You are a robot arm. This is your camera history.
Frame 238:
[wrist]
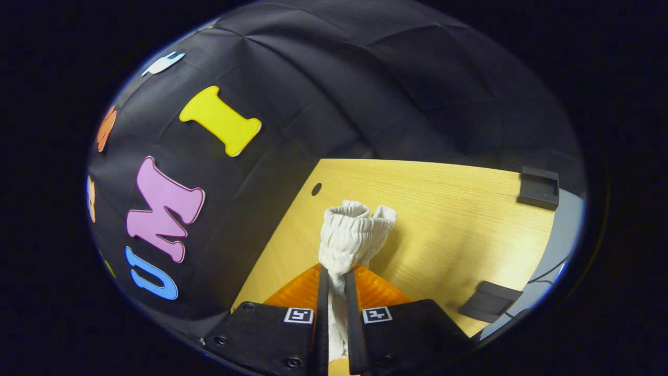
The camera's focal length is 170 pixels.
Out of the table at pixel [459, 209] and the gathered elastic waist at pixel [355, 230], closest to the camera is the gathered elastic waist.
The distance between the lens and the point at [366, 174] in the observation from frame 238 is 42.3 cm.
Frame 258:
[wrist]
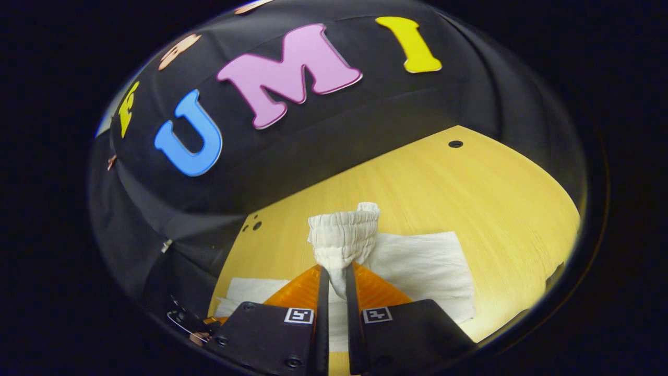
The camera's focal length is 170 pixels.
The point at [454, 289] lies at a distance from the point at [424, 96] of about 63.6 cm.
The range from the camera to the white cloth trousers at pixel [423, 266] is 23.0 cm.
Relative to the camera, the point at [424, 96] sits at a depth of 44.4 cm.
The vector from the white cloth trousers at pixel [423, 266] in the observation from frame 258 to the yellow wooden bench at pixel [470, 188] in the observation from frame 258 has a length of 24.1 cm.
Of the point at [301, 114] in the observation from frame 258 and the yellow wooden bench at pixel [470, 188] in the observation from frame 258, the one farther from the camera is the point at [301, 114] in the observation from frame 258.
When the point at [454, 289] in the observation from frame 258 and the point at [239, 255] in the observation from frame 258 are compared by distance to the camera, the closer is the point at [454, 289] in the observation from frame 258.
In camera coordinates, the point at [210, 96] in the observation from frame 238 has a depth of 36.0 cm.
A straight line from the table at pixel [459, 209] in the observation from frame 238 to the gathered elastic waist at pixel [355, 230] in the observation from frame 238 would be 17.8 cm long.
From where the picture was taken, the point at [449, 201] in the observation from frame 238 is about 21.7 cm away.
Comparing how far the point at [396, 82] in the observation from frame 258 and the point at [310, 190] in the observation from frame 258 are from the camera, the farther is the point at [310, 190] in the observation from frame 258.
